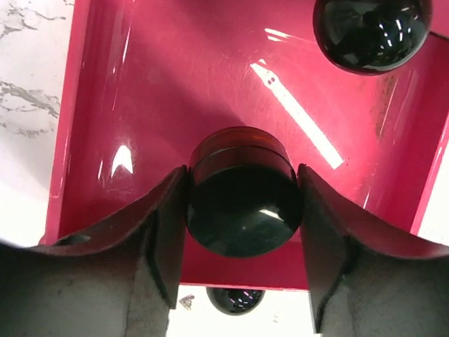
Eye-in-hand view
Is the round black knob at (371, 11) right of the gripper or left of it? right
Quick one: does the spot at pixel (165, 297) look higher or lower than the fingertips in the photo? lower
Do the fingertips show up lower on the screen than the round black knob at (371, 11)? yes
